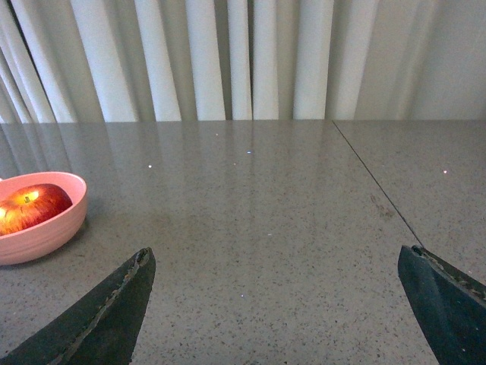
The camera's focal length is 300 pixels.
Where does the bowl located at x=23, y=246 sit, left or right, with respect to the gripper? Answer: left
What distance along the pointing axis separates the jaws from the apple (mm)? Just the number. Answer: 189
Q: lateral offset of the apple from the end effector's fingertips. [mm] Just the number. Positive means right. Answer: -228
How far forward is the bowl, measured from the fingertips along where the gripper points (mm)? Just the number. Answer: 139
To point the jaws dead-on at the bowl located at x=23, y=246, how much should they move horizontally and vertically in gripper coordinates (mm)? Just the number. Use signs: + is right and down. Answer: (-216, 121)
